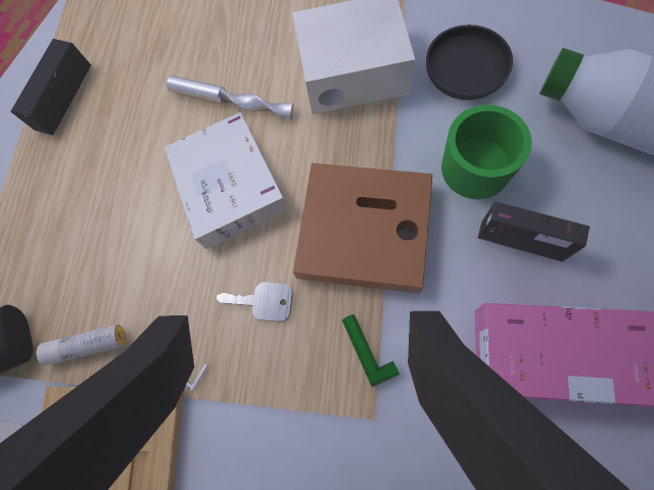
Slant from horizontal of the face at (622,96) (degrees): 41
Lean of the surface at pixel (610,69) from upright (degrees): 59
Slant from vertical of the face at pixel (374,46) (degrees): 90
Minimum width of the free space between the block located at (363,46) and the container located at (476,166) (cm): 4.8
